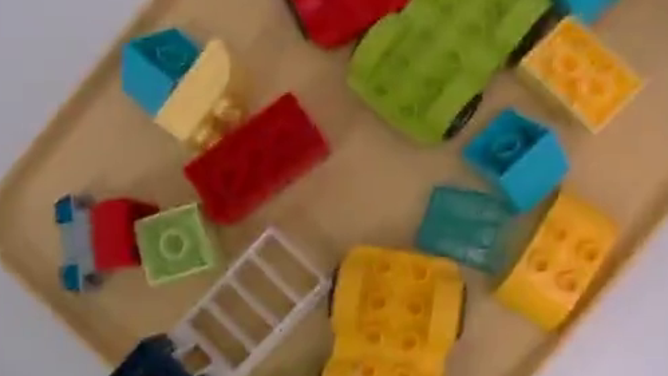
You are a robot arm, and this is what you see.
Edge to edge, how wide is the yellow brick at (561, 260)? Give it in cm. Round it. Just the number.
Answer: 3
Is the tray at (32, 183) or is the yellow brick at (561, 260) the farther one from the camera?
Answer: tray
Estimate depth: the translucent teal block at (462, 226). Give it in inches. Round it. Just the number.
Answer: 10
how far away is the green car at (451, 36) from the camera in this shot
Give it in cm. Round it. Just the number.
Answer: 25
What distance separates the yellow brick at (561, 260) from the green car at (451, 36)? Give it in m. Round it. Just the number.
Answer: 0.12
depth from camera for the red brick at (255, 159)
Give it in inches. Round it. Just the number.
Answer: 10
